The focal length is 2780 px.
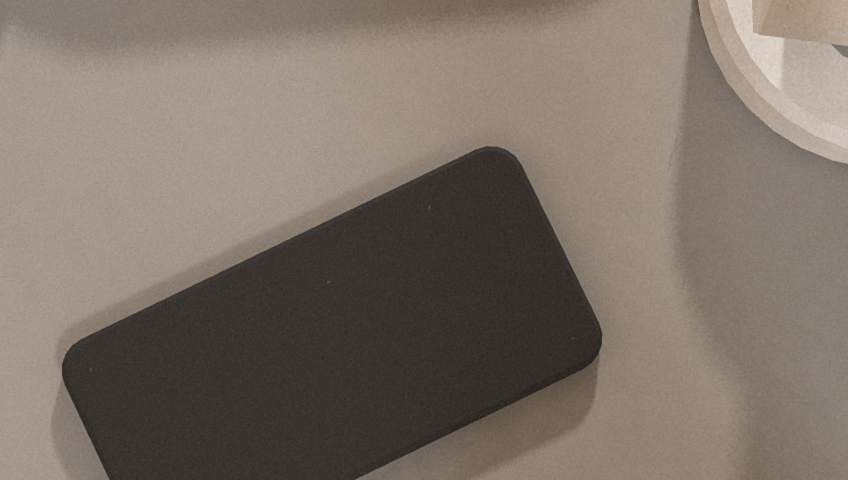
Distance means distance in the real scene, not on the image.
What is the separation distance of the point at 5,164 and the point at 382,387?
0.129 meters

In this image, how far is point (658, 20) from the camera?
819mm

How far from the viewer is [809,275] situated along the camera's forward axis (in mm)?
811

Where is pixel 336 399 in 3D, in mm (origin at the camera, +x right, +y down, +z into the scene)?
(-25, 46, 800)

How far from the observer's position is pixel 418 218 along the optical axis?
805mm

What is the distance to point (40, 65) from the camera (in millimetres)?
818

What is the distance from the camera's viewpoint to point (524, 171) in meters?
0.808

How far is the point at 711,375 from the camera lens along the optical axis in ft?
2.653

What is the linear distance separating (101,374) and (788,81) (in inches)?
8.40

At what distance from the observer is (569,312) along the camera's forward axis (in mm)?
802

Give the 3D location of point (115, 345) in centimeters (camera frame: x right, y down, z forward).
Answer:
(-8.9, 3.0, 80.2)

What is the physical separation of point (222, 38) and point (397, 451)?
132 millimetres

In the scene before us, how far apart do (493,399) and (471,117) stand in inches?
3.30

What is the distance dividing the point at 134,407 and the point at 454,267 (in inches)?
3.96

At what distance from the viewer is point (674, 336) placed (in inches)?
31.88

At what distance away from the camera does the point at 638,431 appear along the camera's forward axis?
807mm

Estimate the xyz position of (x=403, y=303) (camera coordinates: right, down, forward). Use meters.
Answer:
(-0.006, 0.018, 0.803)

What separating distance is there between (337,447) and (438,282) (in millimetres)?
56
